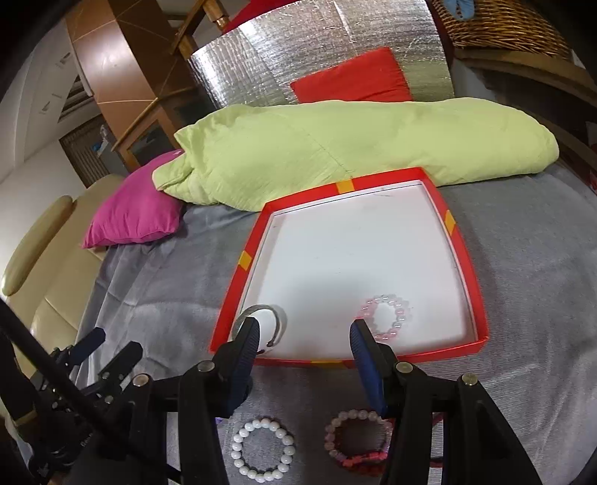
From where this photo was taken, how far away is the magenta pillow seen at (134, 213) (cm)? About 49.7 cm
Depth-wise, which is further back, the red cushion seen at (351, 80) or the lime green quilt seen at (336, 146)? The red cushion
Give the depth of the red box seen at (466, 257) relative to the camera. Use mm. About 171 mm
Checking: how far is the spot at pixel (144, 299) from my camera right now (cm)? About 41.5 cm
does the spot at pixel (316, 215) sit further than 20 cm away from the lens Yes
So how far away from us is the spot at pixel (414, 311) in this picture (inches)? About 7.4 in
